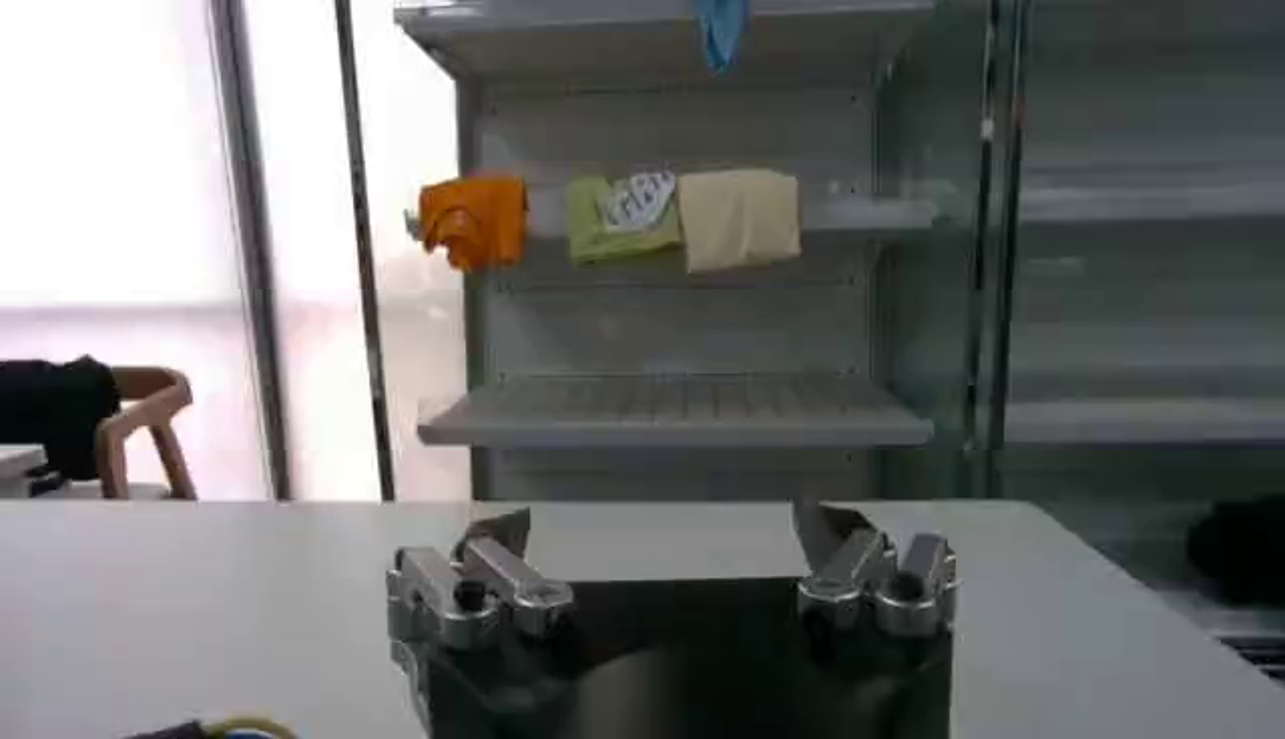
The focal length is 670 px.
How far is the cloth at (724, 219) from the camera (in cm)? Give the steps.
Physical size ~ 18.5 cm
Edge pixels: (684, 224), (797, 210)
Size in the image = sqrt((797 - 684)**2 + (224 - 210)**2) = 114 px
Distance from the camera = focal length * physical size / size in the image = 670 * 18.5 / 114 = 108.7 cm
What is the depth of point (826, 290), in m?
1.450
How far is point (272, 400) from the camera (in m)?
1.850
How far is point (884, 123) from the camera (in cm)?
137.8
